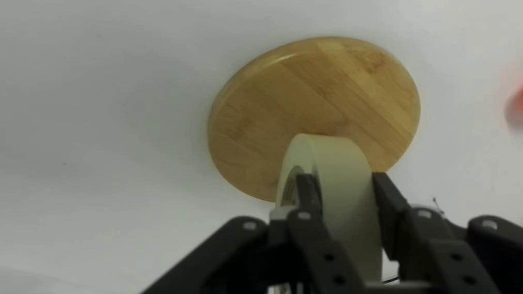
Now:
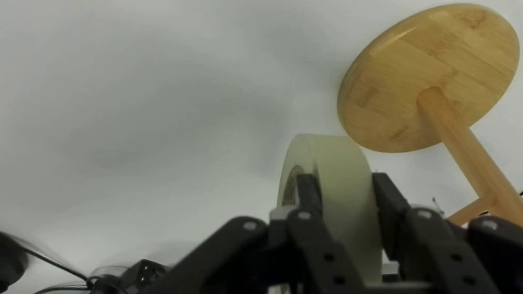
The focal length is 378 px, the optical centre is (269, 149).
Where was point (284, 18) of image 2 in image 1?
[133, 2]
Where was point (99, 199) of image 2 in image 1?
out of view
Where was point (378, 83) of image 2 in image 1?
[255, 114]
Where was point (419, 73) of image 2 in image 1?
[304, 113]
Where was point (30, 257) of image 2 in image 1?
out of view
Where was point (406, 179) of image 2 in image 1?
hidden
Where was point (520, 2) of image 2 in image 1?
[426, 57]
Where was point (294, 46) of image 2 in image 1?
[148, 44]
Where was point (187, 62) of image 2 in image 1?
out of view
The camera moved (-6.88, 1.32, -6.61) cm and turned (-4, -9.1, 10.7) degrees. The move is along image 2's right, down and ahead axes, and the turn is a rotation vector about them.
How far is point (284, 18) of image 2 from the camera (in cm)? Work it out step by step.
In image 1: (133, 2)
Lens distortion: small
With the camera's turn undone = (133, 2) rotated by (4, 9.1, -10.7) degrees = (168, 1)
Parallax in x = 168 - 284 = -116 px
Pixels from centre = 168 - 269 = -101 px
Depth = (focal length * move right - pixels from centre * move ahead) / parallax = (378 * (-6.88) - (-101) * (-6.61)) / (-116) = (-2600.64 - 667.61) / (-116) = -3268.25 / (-116) = 28.2 cm
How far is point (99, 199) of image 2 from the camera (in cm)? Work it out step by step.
In image 1: out of view, so can't triangulate
Estimated depth ≈ 40.4 cm
